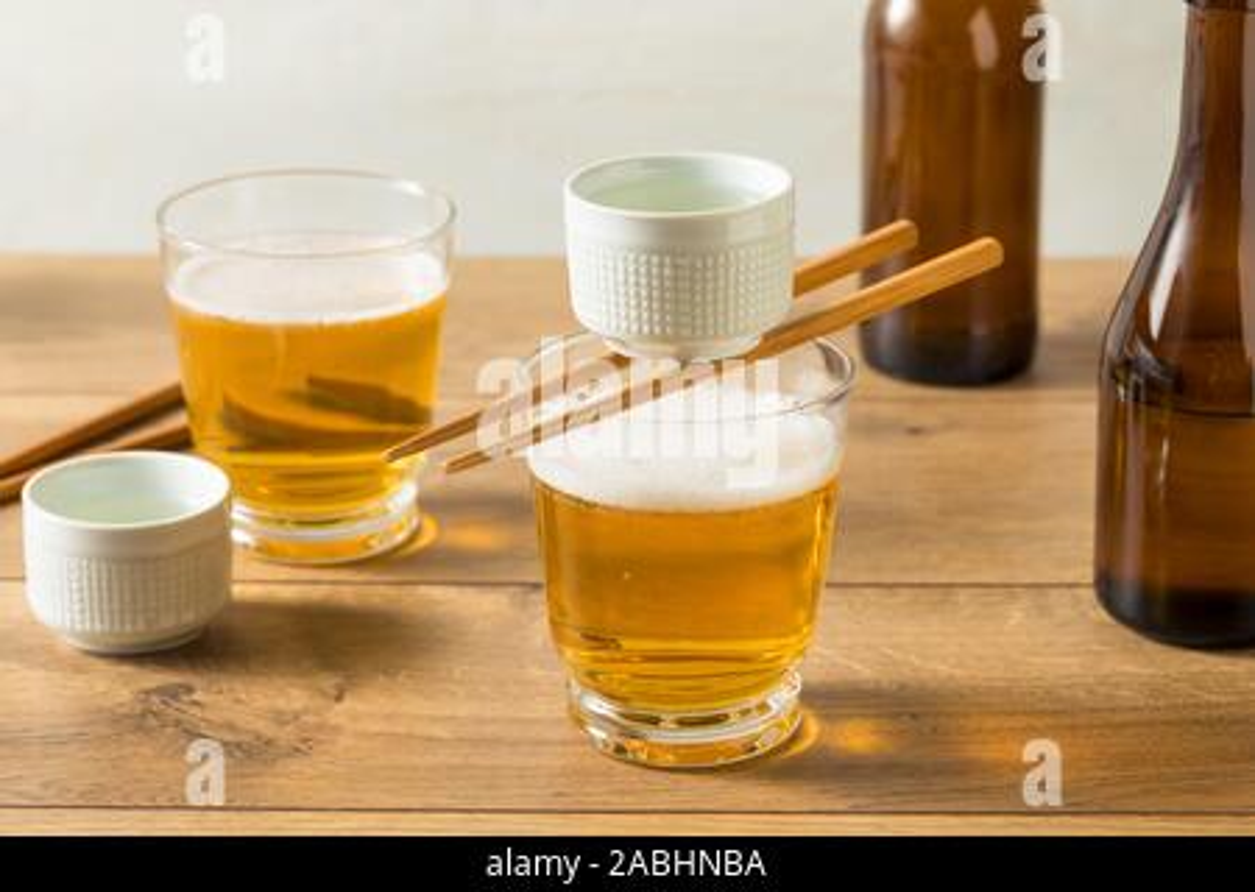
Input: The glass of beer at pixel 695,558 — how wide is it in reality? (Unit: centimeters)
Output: 7.7 centimeters
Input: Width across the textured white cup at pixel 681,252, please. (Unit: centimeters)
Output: Just about 5.9 centimeters.
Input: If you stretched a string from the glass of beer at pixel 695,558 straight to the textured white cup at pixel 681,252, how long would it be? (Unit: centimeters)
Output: Looks like 8.4 centimeters.
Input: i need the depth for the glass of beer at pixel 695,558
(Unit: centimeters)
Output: Close to 98.2 centimeters.
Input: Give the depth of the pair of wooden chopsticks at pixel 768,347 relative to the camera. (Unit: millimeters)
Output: I'd estimate 1008 millimeters.
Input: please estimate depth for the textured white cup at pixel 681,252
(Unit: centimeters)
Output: Around 95.7 centimeters.
